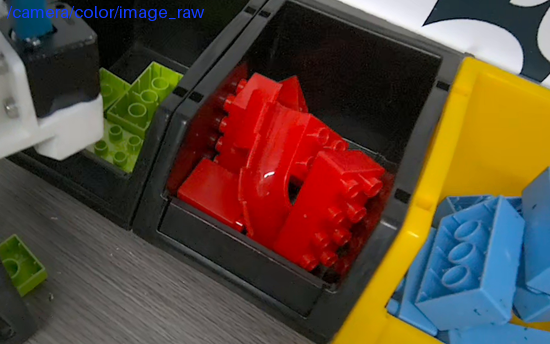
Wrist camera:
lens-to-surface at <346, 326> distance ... 8.1 inches
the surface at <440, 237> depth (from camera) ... 9.8 inches
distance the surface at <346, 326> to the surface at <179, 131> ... 4.8 inches
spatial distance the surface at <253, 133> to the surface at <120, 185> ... 3.1 inches
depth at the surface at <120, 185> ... 8.9 inches
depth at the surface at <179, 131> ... 8.4 inches
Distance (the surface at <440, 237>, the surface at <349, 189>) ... 2.5 inches
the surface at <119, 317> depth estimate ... 8.7 inches
